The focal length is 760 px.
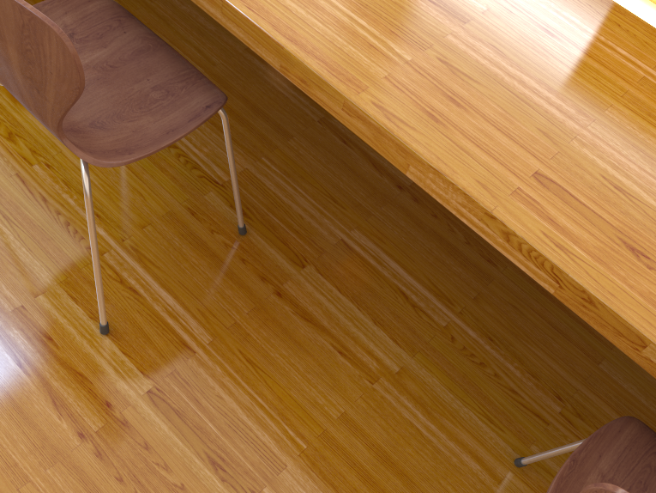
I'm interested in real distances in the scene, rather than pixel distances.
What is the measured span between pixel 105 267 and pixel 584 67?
0.95m

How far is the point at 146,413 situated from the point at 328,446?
0.33 m

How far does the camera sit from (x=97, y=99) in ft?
4.13

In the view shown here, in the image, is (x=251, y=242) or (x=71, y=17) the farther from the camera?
(x=251, y=242)

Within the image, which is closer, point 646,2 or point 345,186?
point 646,2

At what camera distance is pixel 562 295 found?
950 mm

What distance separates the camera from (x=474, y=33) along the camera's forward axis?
1.16m

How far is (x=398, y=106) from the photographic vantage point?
1.04 meters

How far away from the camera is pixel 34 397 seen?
1327 millimetres

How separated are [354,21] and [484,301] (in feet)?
2.41

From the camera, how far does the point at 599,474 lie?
1027mm

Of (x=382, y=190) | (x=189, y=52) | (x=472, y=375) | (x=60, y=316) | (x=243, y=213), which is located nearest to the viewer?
(x=60, y=316)

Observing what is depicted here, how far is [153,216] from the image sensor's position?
5.23ft

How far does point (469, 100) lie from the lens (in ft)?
3.50

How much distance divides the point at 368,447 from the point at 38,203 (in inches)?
32.8

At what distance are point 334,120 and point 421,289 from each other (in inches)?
19.4

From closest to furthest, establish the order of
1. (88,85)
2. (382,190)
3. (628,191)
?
(628,191), (88,85), (382,190)

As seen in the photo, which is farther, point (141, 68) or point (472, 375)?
point (472, 375)

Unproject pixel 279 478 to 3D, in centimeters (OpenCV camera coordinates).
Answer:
(-9, 41, 133)

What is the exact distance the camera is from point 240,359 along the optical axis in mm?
1444

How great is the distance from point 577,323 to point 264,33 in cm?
95

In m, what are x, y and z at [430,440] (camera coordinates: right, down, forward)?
(0.19, 0.36, 1.42)

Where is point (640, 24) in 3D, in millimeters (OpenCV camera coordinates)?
(495, -352, 1241)
